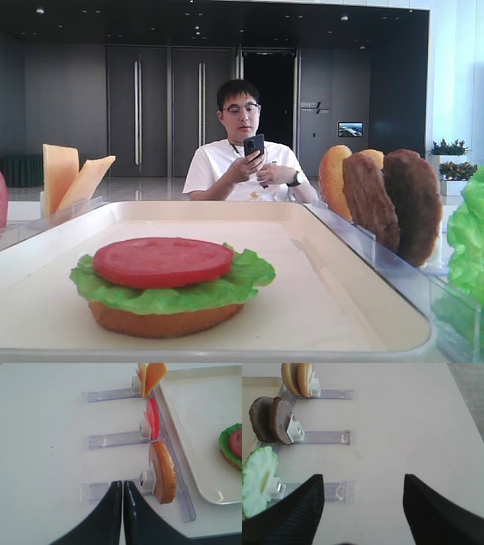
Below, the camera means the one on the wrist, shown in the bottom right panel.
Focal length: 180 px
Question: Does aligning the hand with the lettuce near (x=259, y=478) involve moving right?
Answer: No.

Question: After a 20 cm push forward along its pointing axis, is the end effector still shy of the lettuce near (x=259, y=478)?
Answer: No.

